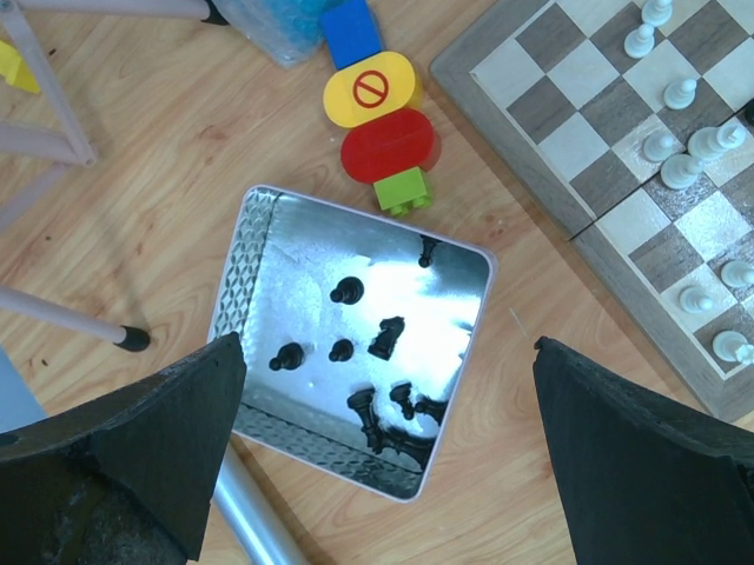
(1) How far is the embossed metal tray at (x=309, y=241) from where the fingertips are, in mm? Digits only.
Solution: 242
(2) To center the gripper on the board at (x=559, y=99), go left or right?
Solution: right
(3) How much does the wrist need to advance for the fingertips to be even with the board at (x=559, y=99), in mm? Digits only.
Solution: 202
(4) Work out how far left or right the silver cylinder at (x=250, y=524) is from the claw. [mm] Digits only. Count right as positive.
Solution: -105
(5) In the approach direction, what's the distance between the fingertips and the silver cylinder at (x=250, y=524), in mm? Digits only.
Solution: 19
